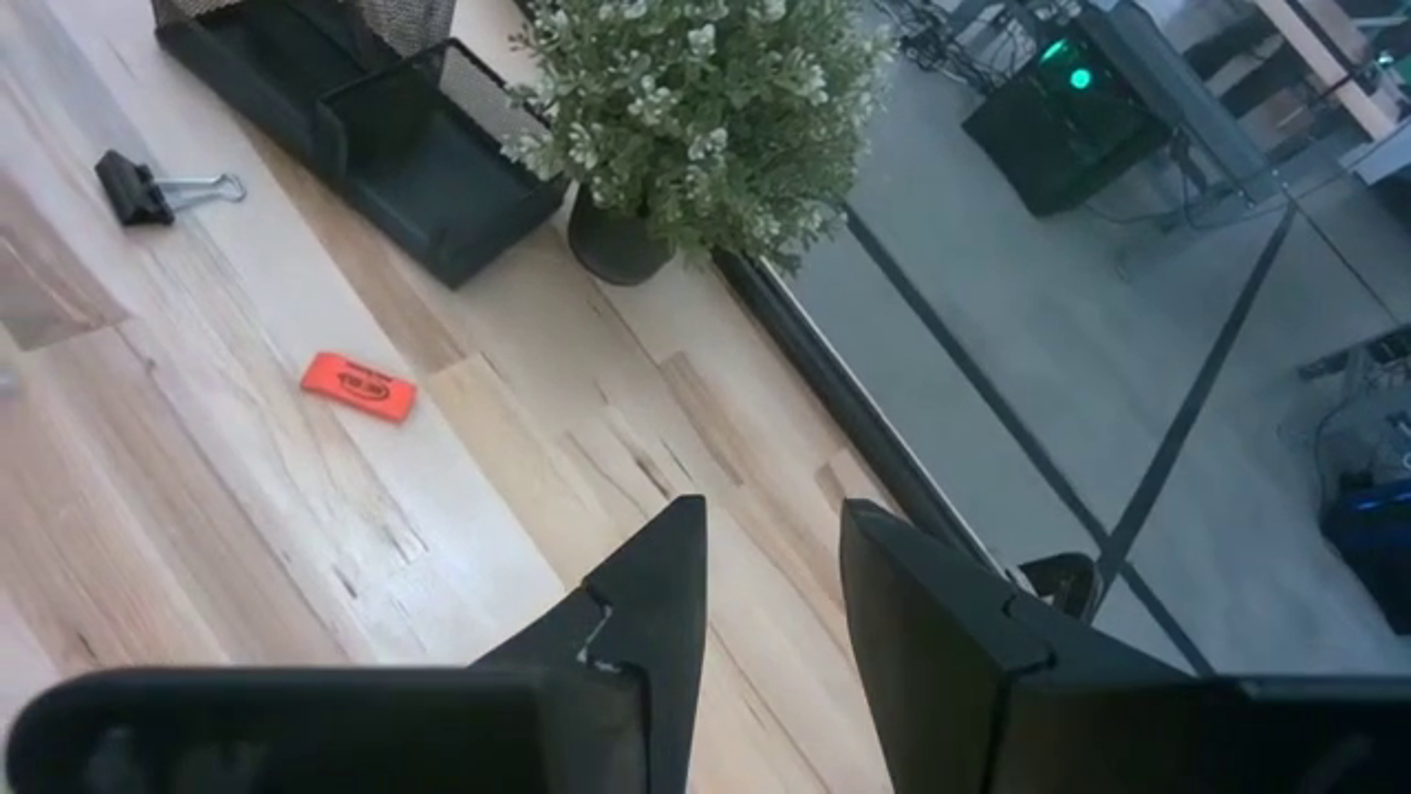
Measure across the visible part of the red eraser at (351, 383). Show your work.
True size ≈ 5.3 cm
Edges: (304, 366), (412, 405)
Apparent size = sqrt((412 - 304)^2 + (405 - 366)^2) = 115 px
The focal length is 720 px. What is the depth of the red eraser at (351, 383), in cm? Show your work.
Depth = focal length * true size / apparent size = 720 * 5.3 / 115 = 33.2 cm
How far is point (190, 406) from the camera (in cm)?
31.9
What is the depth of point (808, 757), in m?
0.390
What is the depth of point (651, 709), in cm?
6.1
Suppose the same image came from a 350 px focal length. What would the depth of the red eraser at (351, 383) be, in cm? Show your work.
Depth = focal length * true size / apparent size = 350 * 5.3 / 115 = 16.1 cm
